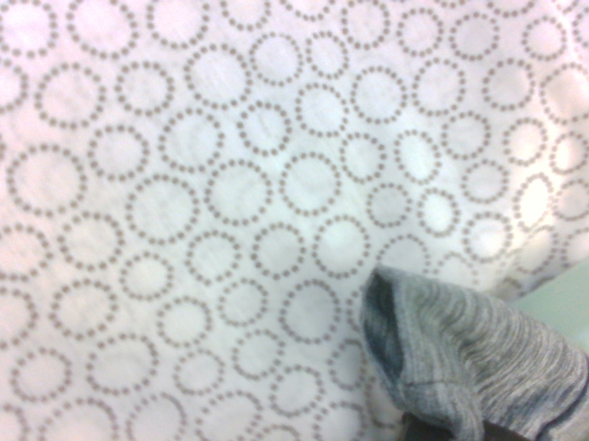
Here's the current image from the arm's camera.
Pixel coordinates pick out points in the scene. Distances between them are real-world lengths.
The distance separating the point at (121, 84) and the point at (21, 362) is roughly 0.165 m.
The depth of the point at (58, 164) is 0.311 m.
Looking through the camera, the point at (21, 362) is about 0.314 m away.
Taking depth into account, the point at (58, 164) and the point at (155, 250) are 0.070 m apart.
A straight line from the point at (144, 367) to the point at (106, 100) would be 0.155 m long.
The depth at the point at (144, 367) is 0.327 m.
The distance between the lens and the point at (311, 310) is 0.345 m.
